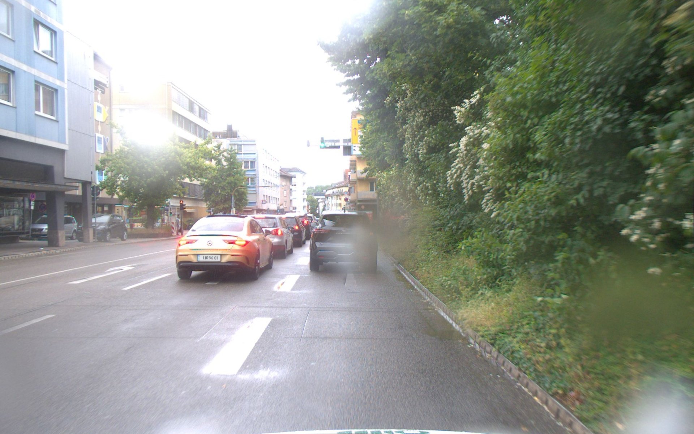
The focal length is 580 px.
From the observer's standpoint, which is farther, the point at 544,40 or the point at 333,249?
the point at 333,249

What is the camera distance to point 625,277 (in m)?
5.11

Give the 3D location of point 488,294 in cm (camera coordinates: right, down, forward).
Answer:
(194, 110, 829)

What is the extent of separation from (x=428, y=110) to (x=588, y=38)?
8664 millimetres

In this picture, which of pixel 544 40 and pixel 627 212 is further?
pixel 544 40

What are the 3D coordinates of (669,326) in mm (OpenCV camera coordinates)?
(2477, 841, 4569)

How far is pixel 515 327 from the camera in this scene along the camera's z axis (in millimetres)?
6293

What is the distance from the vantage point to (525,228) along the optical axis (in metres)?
6.14

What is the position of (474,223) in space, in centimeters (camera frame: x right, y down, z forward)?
(227, 18, 1088)

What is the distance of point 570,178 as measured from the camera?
5.65m

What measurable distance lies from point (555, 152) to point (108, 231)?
112 ft

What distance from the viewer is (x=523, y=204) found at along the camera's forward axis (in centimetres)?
573

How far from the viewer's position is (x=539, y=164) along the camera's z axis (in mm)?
6354

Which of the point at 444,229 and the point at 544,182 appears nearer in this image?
the point at 544,182

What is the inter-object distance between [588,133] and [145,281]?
10.8 meters

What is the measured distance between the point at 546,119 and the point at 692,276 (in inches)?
85.9

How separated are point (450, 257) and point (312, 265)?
14.1ft

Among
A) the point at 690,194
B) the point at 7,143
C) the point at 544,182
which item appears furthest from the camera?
the point at 7,143

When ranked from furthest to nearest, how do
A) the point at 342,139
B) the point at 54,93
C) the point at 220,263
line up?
the point at 342,139, the point at 54,93, the point at 220,263

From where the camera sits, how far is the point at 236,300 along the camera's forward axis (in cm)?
1029

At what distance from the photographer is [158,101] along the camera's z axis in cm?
7679

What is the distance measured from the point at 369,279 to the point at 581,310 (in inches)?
363

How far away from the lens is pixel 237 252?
501 inches
